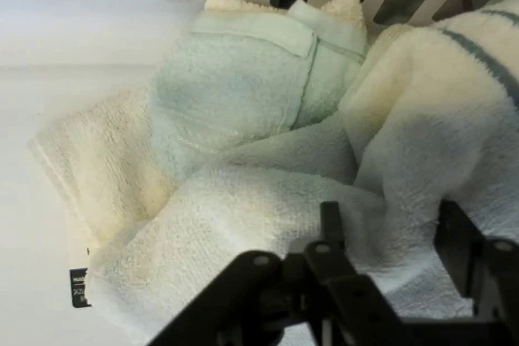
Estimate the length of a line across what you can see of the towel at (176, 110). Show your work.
True span ≈ 20.8 cm
Edge pixels: (53, 183), (359, 3)
Span in pixels = √((359 − 53)² + (183 − 3)²) = 355 px
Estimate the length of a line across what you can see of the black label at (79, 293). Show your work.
True span ≈ 2.6 cm
Edge pixels: (77, 269), (81, 307)
Span in pixels = √((81 − 77)² + (307 − 269)²) = 38 px
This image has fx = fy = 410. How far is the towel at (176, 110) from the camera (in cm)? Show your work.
Distance from the camera = focal length × true span / span in pixels = 410 × 20.8 / 355 = 24.0 cm
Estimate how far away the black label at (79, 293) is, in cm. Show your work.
Distance from the camera = focal length × true span / span in pixels = 410 × 2.6 / 38 = 28.1 cm
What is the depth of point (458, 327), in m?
0.094
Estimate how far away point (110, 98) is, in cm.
26.0
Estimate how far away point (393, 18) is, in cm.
25.9
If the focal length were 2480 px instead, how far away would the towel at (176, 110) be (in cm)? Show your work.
Distance from the camera = focal length × true span / span in pixels = 2480 × 20.8 / 355 = 145.3 cm
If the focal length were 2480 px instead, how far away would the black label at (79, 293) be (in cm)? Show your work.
Distance from the camera = focal length × true span / span in pixels = 2480 × 2.6 / 38 = 169.7 cm
